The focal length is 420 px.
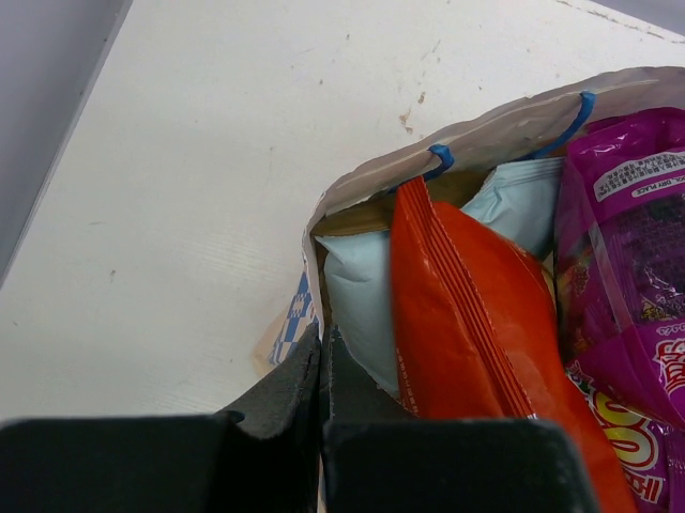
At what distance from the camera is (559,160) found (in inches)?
8.07

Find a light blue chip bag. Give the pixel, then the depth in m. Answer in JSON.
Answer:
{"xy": [364, 304], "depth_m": 0.171}

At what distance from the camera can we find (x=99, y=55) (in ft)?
1.315

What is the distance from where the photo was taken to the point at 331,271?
170mm

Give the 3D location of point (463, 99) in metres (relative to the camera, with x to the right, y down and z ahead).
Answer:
(0.123, -0.173, 0.447)

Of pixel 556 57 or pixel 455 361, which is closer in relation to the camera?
pixel 455 361

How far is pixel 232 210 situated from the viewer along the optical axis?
39.1 cm

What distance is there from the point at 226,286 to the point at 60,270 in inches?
5.62

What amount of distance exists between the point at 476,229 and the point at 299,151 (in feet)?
0.913

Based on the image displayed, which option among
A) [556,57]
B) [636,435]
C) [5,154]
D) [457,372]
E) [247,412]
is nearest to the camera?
[247,412]

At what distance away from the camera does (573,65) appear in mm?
477

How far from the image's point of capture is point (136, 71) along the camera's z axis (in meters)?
0.402

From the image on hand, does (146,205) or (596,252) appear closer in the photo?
(596,252)

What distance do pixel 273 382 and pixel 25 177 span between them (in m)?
0.408

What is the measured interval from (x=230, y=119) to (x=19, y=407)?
1.014ft

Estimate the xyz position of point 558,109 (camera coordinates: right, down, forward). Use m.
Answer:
(0.089, -0.064, 0.176)

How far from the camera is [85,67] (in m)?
0.398

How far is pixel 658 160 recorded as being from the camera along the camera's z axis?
16.6 cm
